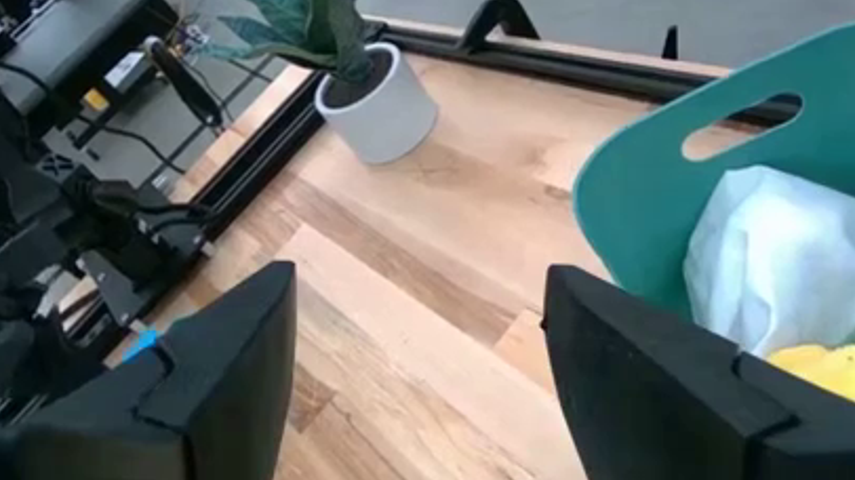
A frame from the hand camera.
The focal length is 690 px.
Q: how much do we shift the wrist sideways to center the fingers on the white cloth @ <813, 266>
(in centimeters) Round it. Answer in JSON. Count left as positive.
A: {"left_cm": -19}
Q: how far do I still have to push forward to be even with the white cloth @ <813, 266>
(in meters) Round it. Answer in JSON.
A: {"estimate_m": 0.17}
